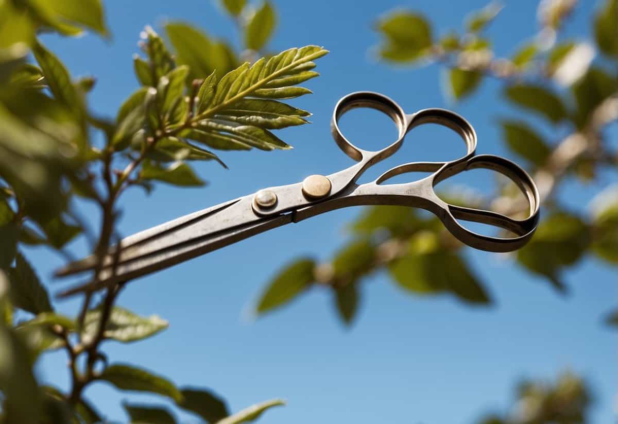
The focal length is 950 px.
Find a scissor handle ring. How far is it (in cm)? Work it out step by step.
Location: (491, 216)
Edges: (486, 250), (503, 158)
Span in the image = √((503 − 486)² + (250 − 158)²) = 94 px
True span ≈ 3.4 cm
Depth = focal length × true span ÷ span in the image = 950 × 3.4 ÷ 94 = 34.4 cm
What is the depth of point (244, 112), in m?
0.32
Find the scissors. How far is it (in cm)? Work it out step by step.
Location: (327, 199)
Edges: (56, 273), (512, 162)
Span in the image = √((512 − 56)² + (273 − 162)²) = 469 px
True span ≈ 16.8 cm
Depth = focal length × true span ÷ span in the image = 950 × 16.8 ÷ 469 = 34.0 cm
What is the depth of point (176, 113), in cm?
33.2
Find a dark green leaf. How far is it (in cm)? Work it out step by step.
Location: (121, 325)
Edges: (83, 325), (167, 325)
Span in the image = 167 − 83 = 84 px
True span ≈ 2.9 cm
Depth = focal length × true span ÷ span in the image = 950 × 2.9 ÷ 84 = 32.8 cm
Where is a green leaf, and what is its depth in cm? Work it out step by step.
Location: (253, 112)
Edges: (198, 141), (327, 50)
Span in the image = √((327 − 198)² + (141 − 50)²) = 158 px
True span ≈ 5.3 cm
Depth = focal length × true span ÷ span in the image = 950 × 5.3 ÷ 158 = 31.9 cm
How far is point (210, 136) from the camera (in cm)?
33.6
